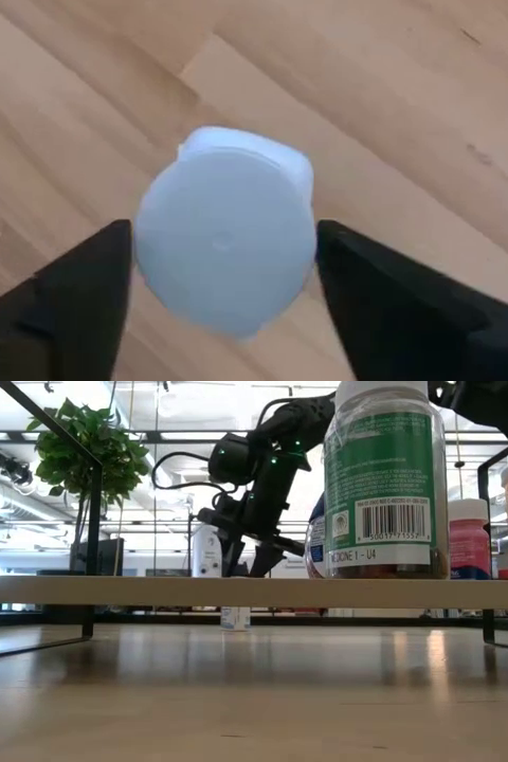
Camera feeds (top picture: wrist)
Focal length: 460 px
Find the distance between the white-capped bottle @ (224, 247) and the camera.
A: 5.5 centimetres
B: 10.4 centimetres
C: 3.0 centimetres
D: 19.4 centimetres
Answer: B: 10.4 centimetres
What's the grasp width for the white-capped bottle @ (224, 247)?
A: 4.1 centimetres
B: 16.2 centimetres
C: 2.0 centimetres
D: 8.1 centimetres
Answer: A: 4.1 centimetres
